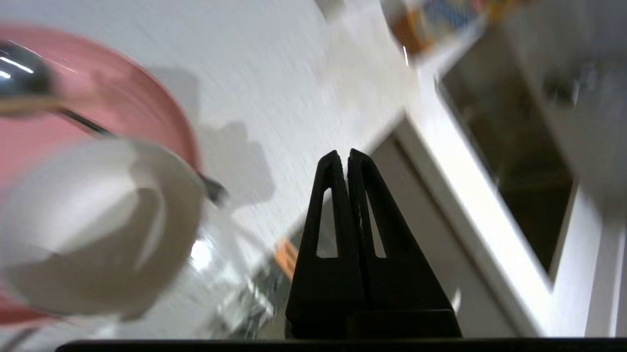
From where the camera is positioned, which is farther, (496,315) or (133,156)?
(496,315)

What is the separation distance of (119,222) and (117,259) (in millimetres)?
28

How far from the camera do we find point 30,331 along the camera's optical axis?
0.699 feet

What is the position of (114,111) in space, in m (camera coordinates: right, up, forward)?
(-0.153, 0.053, 0.249)

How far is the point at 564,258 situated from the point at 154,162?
2.866ft

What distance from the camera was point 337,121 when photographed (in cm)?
39.0

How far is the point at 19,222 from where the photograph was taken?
8.44 inches

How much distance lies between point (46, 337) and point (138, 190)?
113 mm

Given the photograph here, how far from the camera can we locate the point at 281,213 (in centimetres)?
32.0

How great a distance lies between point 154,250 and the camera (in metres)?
0.250

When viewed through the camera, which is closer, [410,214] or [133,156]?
[133,156]

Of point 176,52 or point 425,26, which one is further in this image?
point 425,26

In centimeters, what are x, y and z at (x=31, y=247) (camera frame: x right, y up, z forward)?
(-19.0, -4.6, 21.7)

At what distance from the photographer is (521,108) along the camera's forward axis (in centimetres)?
83.6

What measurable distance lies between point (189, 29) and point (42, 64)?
0.415 feet

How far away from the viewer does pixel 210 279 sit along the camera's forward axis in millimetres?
270

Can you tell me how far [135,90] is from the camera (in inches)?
9.84

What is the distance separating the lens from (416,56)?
505 millimetres

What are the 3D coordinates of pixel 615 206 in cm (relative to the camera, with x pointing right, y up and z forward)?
(87.4, -7.6, 90.1)

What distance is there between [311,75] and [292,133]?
0.277 ft

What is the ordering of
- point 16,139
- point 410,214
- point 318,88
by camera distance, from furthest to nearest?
point 410,214, point 318,88, point 16,139

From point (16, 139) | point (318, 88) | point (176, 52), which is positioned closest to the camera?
point (16, 139)

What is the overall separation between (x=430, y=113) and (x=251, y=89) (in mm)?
314
